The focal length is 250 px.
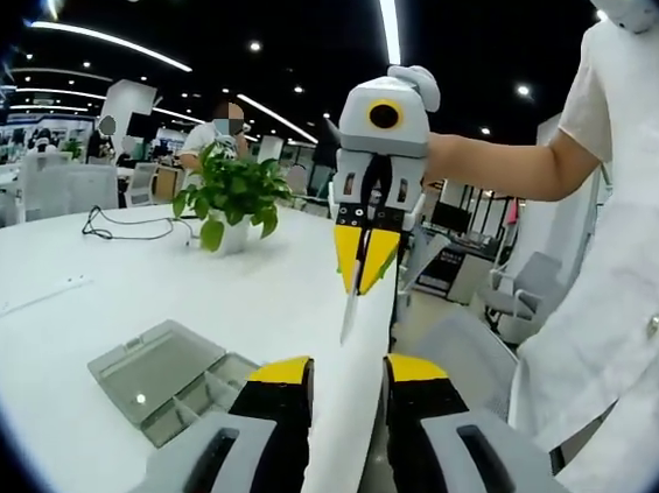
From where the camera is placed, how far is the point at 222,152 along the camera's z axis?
2.144 ft

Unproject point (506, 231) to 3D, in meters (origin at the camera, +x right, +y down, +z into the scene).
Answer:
(2.194, -0.198, 2.476)

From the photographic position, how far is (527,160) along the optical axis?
0.24 meters

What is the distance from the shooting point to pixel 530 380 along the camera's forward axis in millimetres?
132

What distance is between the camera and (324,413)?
0.26 m

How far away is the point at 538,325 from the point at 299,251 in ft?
6.19

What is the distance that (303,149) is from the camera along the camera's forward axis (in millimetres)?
5323

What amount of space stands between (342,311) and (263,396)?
1.581 feet

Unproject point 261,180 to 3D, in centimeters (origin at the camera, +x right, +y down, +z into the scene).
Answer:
(-18.9, -18.4, 64.7)

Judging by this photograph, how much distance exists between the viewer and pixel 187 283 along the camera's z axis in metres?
0.47

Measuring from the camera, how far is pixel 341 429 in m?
0.23

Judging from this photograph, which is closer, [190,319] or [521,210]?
[190,319]

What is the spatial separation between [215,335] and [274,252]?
495mm

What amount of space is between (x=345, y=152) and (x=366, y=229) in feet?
0.27

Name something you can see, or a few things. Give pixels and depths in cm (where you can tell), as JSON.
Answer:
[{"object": "box", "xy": [173, 372], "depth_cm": 22.1}, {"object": "divider", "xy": [349, 315]}]

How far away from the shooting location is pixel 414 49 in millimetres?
2073

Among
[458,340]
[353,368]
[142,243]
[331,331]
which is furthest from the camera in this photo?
[142,243]

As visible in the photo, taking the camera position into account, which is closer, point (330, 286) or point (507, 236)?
point (330, 286)
